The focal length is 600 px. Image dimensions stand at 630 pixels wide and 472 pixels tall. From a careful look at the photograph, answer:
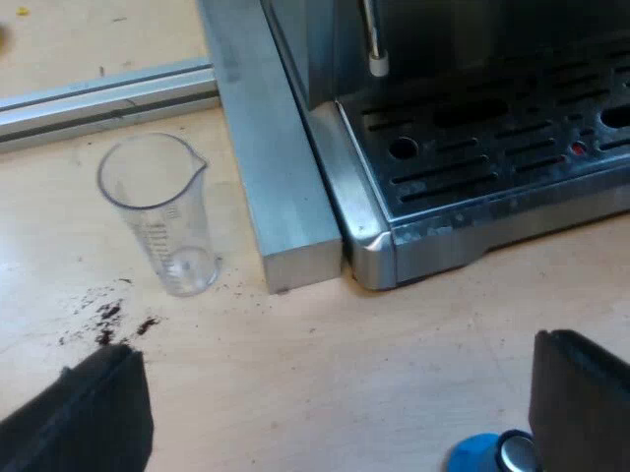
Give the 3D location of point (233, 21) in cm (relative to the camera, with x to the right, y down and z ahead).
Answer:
(-7.1, -18.3, 47.8)

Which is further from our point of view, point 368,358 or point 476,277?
point 476,277

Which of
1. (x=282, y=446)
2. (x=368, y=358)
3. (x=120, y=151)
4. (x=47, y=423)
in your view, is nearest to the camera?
(x=47, y=423)

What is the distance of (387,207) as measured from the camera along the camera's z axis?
36.9 centimetres

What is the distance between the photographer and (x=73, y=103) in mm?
460

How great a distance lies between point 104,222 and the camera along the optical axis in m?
0.434

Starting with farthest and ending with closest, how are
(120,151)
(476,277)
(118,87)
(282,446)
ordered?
(118,87)
(476,277)
(282,446)
(120,151)

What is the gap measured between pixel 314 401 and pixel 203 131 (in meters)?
0.240

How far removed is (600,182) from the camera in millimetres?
387

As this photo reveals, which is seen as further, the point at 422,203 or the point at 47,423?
the point at 422,203

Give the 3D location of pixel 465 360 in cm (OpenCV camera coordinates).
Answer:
(9.0, 6.9, 37.8)

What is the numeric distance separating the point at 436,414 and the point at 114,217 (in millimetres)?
263

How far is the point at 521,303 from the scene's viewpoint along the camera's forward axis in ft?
1.307

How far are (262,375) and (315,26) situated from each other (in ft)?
0.724

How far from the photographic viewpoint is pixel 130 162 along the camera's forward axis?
0.332 meters

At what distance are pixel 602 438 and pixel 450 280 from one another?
317mm

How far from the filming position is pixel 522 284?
1.331 ft

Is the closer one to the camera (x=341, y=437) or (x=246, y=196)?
(x=341, y=437)

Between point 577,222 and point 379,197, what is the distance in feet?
0.474

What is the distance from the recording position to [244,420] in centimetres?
35.8

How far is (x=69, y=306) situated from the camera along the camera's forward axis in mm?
398

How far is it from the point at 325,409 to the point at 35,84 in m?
0.371

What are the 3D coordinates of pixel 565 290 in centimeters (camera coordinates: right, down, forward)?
(16.3, 2.7, 40.3)
